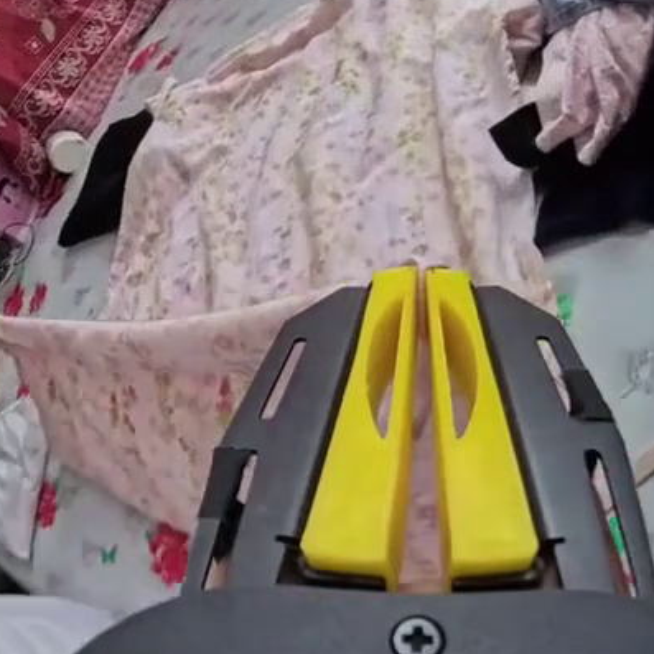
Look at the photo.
From the viewpoint of this photo, the spot at pixel (323, 22) is 68.4 cm away.
Of the spot at pixel (25, 412) and the spot at pixel (570, 74), the camera is closer to the spot at pixel (570, 74).
Along the optical axis, the spot at pixel (152, 37) is offset behind the spot at pixel (583, 223) by 87.9 cm.
Of the spot at pixel (593, 359) and the spot at pixel (366, 88), the more remote from the camera is the spot at pixel (366, 88).
